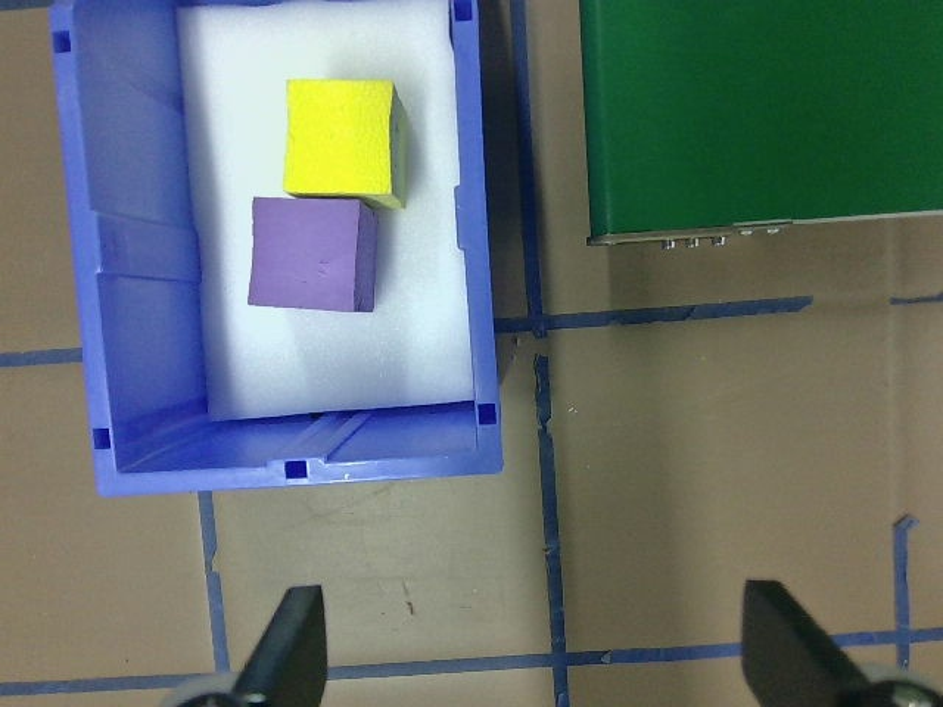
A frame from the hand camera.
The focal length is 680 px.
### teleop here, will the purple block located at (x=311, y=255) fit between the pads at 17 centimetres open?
Yes.

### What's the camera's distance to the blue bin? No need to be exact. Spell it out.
Thirty-seven centimetres.

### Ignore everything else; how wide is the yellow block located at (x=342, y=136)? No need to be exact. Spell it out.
Six centimetres.

